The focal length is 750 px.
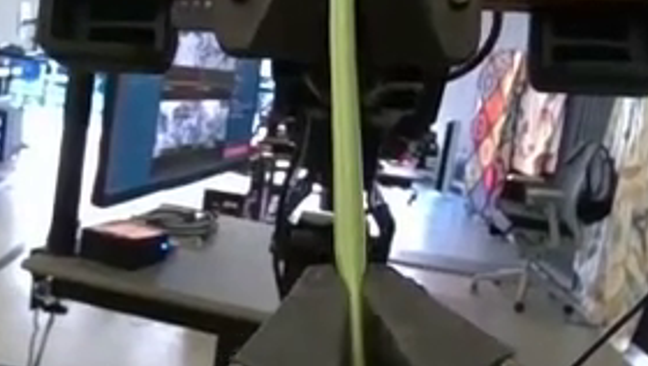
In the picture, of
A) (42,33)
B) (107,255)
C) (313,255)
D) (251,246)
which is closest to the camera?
(42,33)

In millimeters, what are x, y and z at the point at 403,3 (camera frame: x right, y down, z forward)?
(18, -42, 178)

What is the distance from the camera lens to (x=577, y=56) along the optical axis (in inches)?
8.60

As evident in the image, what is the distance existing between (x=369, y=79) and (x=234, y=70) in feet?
4.46

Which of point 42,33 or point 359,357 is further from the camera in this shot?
point 42,33

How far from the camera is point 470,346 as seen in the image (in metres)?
0.08

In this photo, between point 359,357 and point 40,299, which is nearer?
point 359,357

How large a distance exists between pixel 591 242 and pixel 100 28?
5.03m

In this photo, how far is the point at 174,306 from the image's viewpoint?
1.15 meters

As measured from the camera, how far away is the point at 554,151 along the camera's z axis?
5.14 m

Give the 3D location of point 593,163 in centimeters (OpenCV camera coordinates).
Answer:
(167.1, -12.2, 476.5)

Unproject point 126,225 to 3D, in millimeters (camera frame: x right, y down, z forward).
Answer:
(-347, 75, 1292)

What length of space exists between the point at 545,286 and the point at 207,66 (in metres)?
4.18

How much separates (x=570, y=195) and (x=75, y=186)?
162.71 inches

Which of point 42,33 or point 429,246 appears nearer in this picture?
point 42,33

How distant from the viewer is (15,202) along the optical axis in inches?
199.27

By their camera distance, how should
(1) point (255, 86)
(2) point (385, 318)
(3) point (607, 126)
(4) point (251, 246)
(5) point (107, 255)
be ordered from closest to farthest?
(2) point (385, 318)
(5) point (107, 255)
(4) point (251, 246)
(1) point (255, 86)
(3) point (607, 126)

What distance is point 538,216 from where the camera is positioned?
16.490 ft

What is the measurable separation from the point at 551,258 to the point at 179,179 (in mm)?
4173

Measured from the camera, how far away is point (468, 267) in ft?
16.34

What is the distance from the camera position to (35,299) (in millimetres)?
1264

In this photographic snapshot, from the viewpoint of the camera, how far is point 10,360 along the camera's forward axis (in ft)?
9.51

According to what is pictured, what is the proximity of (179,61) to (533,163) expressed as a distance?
171.03 inches
